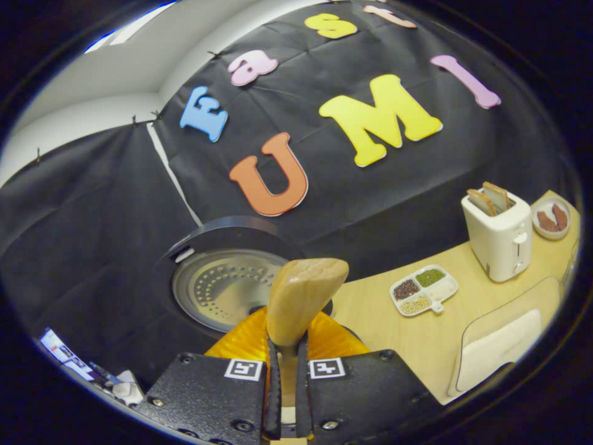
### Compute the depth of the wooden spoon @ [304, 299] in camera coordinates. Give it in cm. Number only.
8.8

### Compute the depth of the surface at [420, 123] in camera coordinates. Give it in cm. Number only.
48.8

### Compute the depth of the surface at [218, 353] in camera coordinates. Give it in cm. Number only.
7.2

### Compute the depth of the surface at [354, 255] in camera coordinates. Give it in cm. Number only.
69.4

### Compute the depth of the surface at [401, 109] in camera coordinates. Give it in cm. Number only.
49.9

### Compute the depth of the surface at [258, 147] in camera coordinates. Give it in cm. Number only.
71.3

